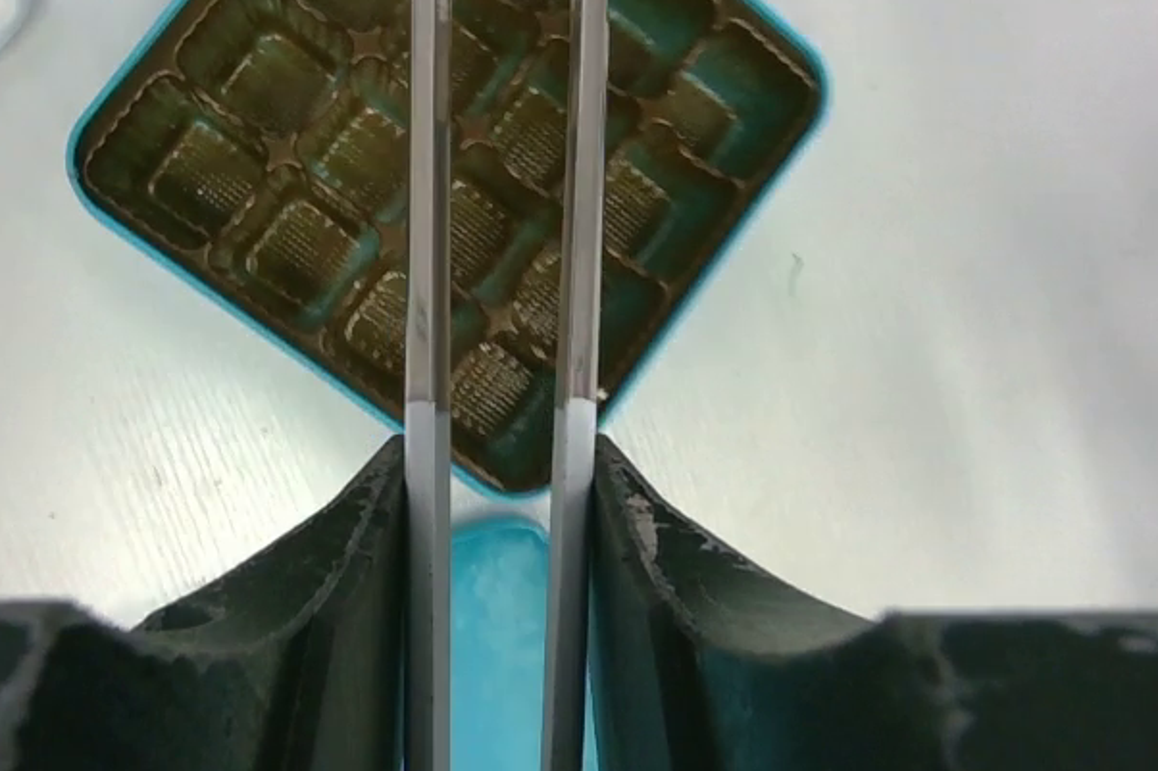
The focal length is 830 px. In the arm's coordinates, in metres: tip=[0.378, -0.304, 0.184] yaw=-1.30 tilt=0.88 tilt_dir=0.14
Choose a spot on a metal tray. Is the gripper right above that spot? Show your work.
Metal tray: pixel (241, 135)
Spot straight below the gripper: (433, 390)
Error right in the picture ~ -0.068 m
Error up in the picture ~ 0.089 m
Picture right, in the arm's axes = (cos(yaw), sin(yaw)) = (cos(-1.30), sin(-1.30)) = (0.267, -0.964)
Picture up, in the arm's axes = (-sin(yaw), cos(yaw)) = (0.964, 0.267)
Move = error right * picture right + error up * picture up = -0.068 * (0.267, -0.964) + 0.089 * (0.964, 0.267) = (0.068, 0.089) m
Target = tip + move = (0.378, -0.304) + (0.068, 0.089) = (0.446, -0.215) m
Length of the move = sqrt(0.068**2 + 0.089**2) = 0.112 m
Lined up (within 0.02 m)? 0.112 >= 0.02, so no
